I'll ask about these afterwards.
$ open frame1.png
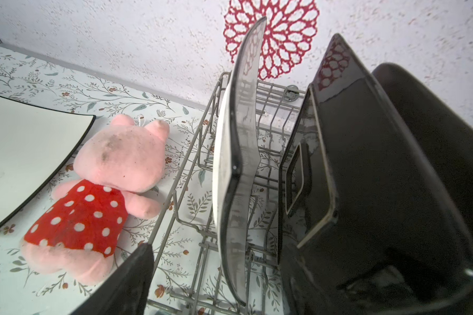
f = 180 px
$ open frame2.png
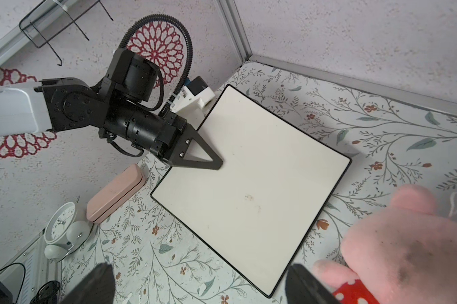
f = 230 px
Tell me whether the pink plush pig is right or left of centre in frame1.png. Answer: Left.
